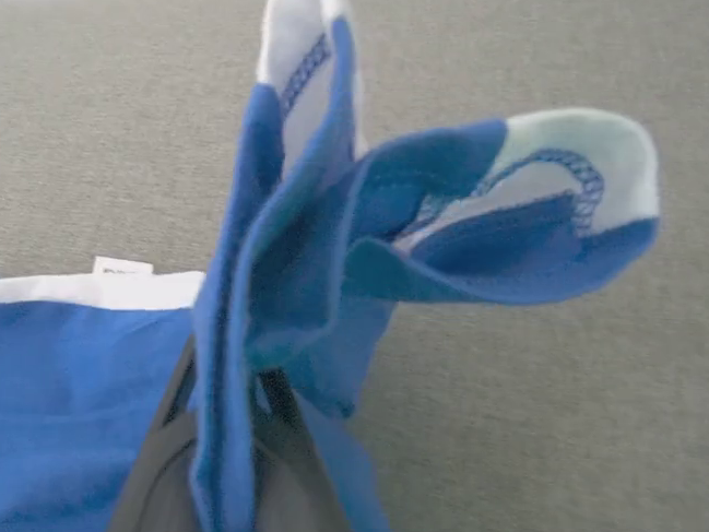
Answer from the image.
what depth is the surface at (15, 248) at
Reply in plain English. Estimated at 252 millimeters.
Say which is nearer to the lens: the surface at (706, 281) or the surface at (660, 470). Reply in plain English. The surface at (660, 470), it seems.
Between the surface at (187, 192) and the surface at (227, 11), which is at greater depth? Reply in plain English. The surface at (227, 11) is more distant.
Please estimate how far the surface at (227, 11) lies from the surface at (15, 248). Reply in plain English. About 201 millimeters, straight-line.
